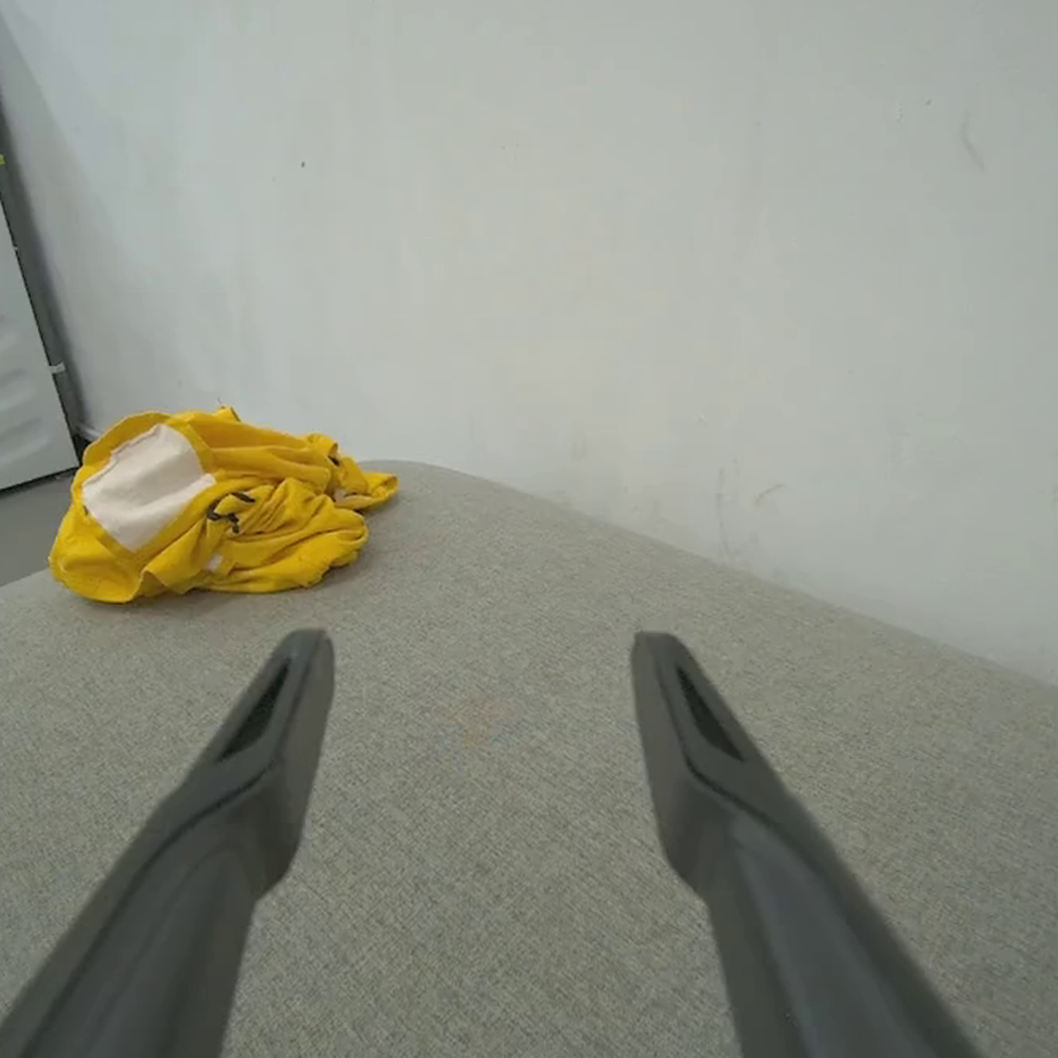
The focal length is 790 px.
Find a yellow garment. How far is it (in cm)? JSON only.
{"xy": [217, 503], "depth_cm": 41.7}
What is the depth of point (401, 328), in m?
0.810
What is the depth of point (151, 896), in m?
0.069
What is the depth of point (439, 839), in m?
0.273
